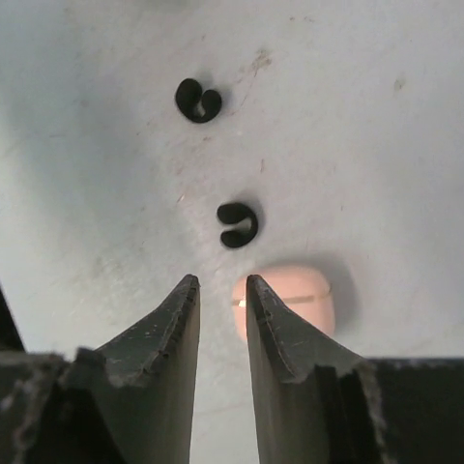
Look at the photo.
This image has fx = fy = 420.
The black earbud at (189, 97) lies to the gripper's left.
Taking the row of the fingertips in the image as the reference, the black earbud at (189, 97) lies above it.
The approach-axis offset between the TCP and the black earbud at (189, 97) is 12.4 cm.
